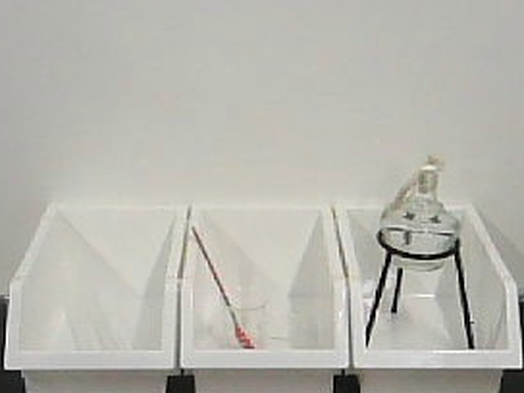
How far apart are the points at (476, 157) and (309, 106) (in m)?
0.190
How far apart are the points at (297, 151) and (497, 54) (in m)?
0.229
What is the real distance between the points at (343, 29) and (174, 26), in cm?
17.3
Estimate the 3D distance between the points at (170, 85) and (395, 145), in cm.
24.8
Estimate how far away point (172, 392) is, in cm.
89.5
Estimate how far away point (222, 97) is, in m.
0.997
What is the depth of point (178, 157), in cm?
102.3
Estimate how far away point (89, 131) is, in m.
1.007
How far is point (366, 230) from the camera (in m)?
1.039
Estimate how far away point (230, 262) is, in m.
1.059
